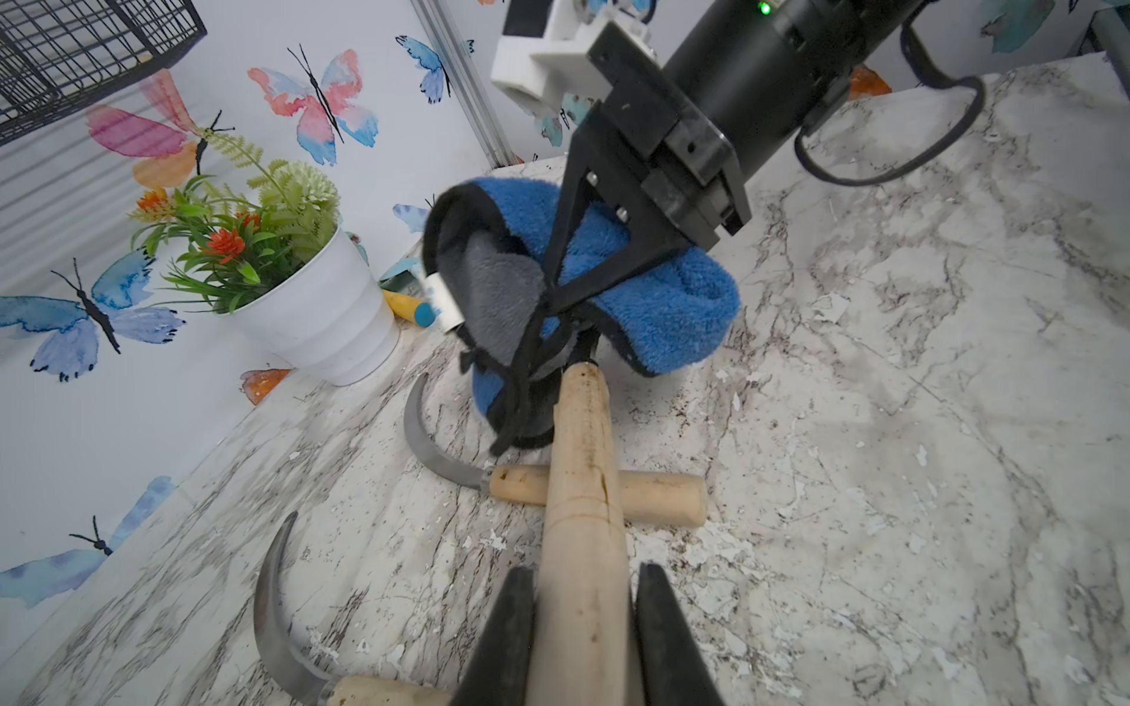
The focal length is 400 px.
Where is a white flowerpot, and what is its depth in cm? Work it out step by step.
Location: (323, 322)
Edges: (290, 278), (366, 375)
Apparent size = √((366 - 290)² + (375 - 278)²) = 123 px
Actual size ≈ 11.2 cm
Distance = focal length × actual size / apparent size = 400 × 11.2 / 123 = 36.4 cm
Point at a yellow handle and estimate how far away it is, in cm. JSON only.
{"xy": [661, 498], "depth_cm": 19.6}
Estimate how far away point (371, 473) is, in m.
0.314
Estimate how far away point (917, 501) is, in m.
0.175
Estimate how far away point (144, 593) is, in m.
0.324
